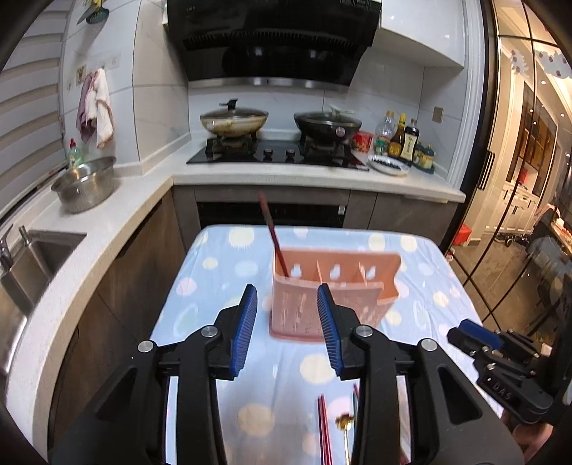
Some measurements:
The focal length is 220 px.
Depth to the spot at pixel (379, 90), please. (in centimetres)
~104.3 centimetres.
depth of the spot at pixel (131, 140)
(in centimetres)
~61.6 centimetres.
Seen from the camera, which is farther off, the spot at pixel (243, 63) or the spot at pixel (434, 318)?
The spot at pixel (243, 63).
Depth reading at the spot at pixel (362, 277)? (in centimetres)
~30.4 centimetres.
Need depth of the spot at pixel (205, 92) from the camera. (in centimetres)
~101.2 centimetres.
Work out how far the spot at pixel (289, 353) is from the camera's viewpoint. (in centimetres)
~30.4 centimetres.
How far are the spot at pixel (205, 92) and the spot at pixel (289, 353) from each other? (in centimetres)
~130.2 centimetres.
